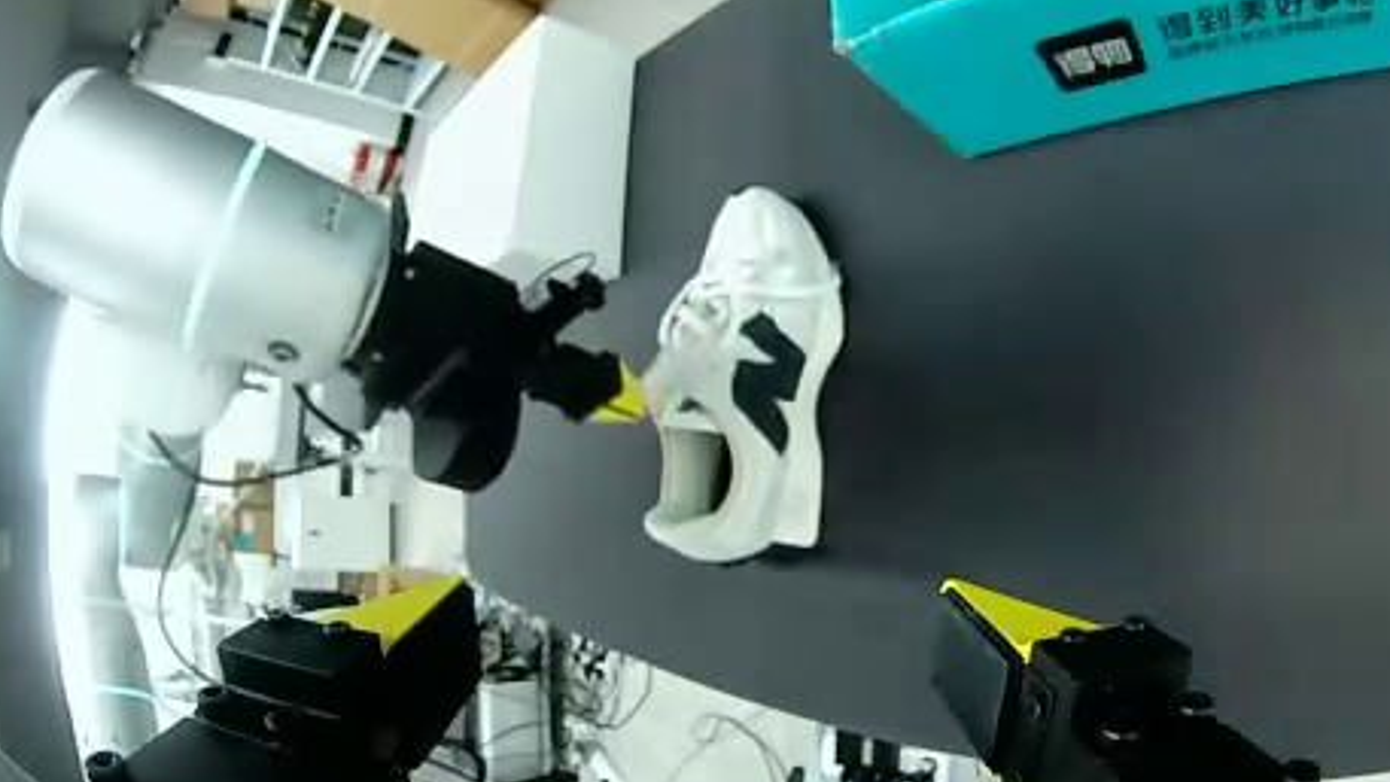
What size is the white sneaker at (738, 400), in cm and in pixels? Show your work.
Real size ≈ 27.7 cm
Opposite edges: (719, 560), (764, 188)
Apparent size = √((764 - 719)² + (560 - 188)²) = 375 px
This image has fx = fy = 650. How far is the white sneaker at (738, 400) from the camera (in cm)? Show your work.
Depth = focal length · real size / apparent size = 650 · 27.7 / 375 = 48.0 cm
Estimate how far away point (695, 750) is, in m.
1.505
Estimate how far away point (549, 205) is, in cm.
64.5
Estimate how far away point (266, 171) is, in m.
0.222
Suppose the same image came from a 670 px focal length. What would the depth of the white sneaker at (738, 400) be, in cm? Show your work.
Depth = focal length · real size / apparent size = 670 · 27.7 / 375 = 49.5 cm
